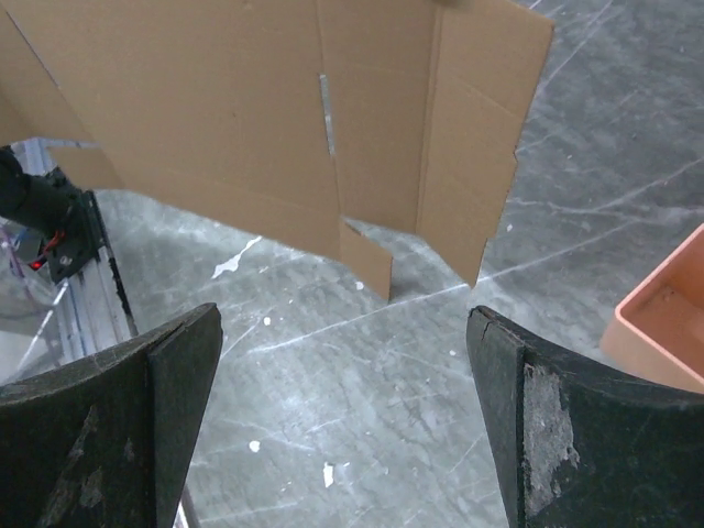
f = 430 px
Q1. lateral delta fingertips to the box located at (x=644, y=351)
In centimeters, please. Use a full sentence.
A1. The TCP must translate sideways to align with the box located at (x=644, y=351), by 14.8 centimeters right.

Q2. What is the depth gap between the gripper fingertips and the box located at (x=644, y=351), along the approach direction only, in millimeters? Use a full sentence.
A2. The along-axis distance from the fingertips to the box located at (x=644, y=351) works out to 22 millimeters.

